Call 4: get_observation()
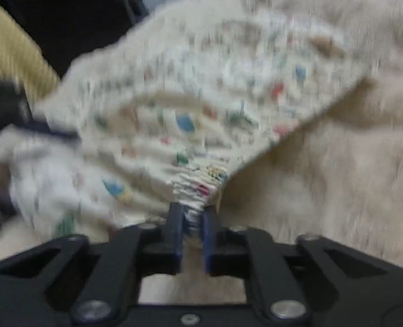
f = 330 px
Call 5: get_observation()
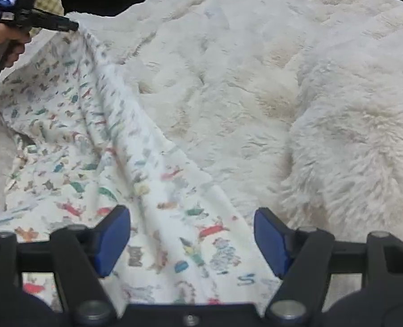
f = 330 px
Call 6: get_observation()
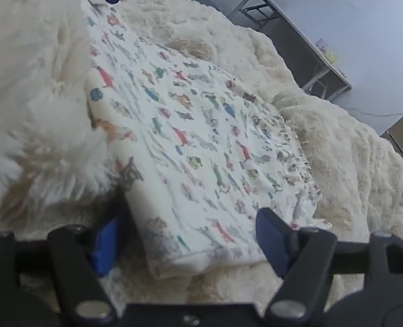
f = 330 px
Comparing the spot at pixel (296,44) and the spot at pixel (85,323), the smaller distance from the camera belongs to the spot at pixel (85,323).
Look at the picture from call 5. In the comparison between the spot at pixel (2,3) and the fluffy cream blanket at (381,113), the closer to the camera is the fluffy cream blanket at (381,113).
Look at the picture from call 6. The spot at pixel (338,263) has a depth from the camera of 8.4 cm.
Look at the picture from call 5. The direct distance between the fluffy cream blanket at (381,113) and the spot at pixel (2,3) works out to 53.4 cm.
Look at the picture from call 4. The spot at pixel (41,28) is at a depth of 170.6 cm.
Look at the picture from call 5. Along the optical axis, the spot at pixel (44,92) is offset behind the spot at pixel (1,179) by 7.3 cm.
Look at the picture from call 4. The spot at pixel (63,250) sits 8.3 cm from the camera.
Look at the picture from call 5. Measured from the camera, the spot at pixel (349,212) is 18.6 cm away.
